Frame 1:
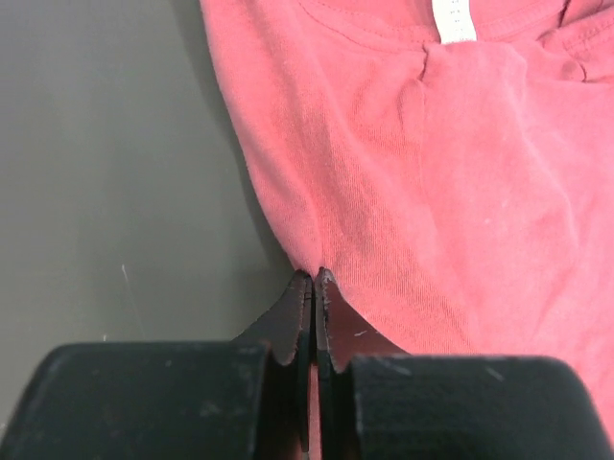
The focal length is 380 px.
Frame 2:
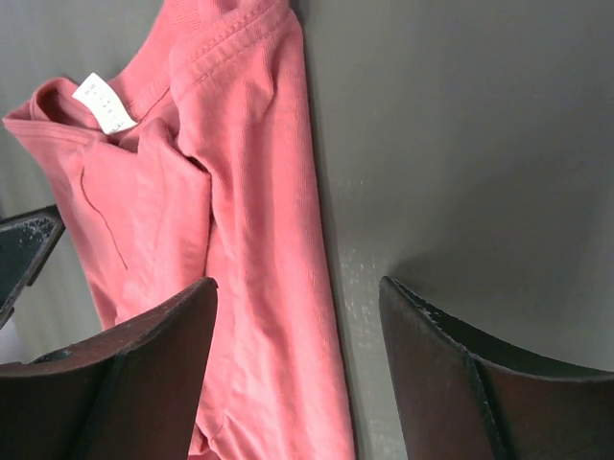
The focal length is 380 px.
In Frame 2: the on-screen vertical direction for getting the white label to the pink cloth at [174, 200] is down
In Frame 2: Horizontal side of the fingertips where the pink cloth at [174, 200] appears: left
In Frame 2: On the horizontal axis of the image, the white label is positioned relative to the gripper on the left.
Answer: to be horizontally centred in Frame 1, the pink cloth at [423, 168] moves left.
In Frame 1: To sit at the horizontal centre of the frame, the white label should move left.
